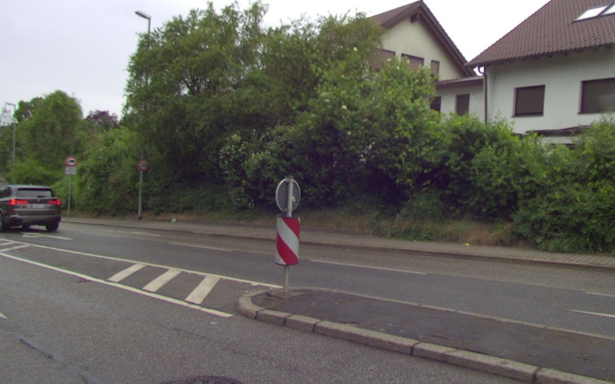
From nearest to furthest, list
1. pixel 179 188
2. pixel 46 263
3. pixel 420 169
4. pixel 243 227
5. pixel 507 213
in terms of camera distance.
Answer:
1. pixel 46 263
2. pixel 507 213
3. pixel 420 169
4. pixel 243 227
5. pixel 179 188

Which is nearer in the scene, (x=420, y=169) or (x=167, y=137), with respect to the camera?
(x=420, y=169)

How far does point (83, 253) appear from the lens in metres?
12.8

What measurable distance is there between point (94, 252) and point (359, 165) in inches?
330

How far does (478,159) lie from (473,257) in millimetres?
3347

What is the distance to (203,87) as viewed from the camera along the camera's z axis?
2673cm

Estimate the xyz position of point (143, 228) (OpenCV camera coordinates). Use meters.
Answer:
(-7.18, 1.56, 23.30)

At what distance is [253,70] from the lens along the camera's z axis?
23006 mm

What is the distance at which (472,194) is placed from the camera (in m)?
15.7

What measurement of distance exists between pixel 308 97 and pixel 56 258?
448 inches

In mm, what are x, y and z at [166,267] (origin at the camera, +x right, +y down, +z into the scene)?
(-2805, 1460, 10561)

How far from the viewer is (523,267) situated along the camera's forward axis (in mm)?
11010

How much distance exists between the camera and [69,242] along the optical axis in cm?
1641

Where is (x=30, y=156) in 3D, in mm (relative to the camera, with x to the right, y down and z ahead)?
(-24941, -3133, 48083)

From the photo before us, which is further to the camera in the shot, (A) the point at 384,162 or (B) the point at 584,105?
(B) the point at 584,105

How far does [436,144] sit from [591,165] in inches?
194

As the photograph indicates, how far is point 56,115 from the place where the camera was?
1894 inches

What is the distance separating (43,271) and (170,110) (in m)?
13.1

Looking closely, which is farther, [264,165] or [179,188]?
[179,188]

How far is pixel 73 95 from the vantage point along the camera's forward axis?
50902mm

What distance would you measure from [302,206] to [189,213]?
6.84 meters

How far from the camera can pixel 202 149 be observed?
25.5 meters

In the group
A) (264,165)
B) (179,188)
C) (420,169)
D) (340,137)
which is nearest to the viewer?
(420,169)
